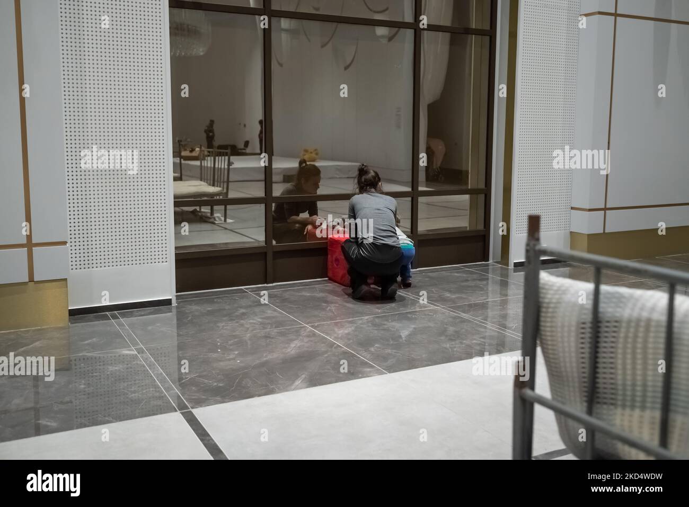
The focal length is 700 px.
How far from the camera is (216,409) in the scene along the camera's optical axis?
13.9 feet

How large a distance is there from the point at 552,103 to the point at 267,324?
466 cm

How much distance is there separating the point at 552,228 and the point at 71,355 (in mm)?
5879

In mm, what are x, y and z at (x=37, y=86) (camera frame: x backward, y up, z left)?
(-5641, 1356, 2487)

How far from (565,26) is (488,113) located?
136 centimetres

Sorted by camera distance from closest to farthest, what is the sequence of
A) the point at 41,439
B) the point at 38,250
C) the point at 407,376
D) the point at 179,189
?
the point at 41,439 < the point at 407,376 < the point at 38,250 < the point at 179,189

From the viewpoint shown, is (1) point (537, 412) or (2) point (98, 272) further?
(2) point (98, 272)

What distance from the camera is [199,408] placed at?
427cm

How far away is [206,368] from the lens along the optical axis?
4.98 m

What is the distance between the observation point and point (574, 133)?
340 inches

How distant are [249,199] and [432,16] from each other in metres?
3.02

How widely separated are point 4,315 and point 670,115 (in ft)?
26.4

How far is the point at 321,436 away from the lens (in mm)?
3859

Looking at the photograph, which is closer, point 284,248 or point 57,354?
point 57,354

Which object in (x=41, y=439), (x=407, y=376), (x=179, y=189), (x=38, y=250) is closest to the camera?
(x=41, y=439)

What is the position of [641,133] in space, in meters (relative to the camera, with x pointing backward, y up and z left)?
(-8.76, 1.51, -3.73)

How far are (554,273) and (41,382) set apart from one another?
233 inches

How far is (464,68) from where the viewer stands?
8.34 m

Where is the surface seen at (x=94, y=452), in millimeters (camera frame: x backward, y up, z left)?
(-3643, -1042, 1307)

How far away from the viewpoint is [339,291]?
7262mm

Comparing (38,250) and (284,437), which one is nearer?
(284,437)

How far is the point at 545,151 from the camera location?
850cm

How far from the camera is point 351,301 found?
22.5 feet
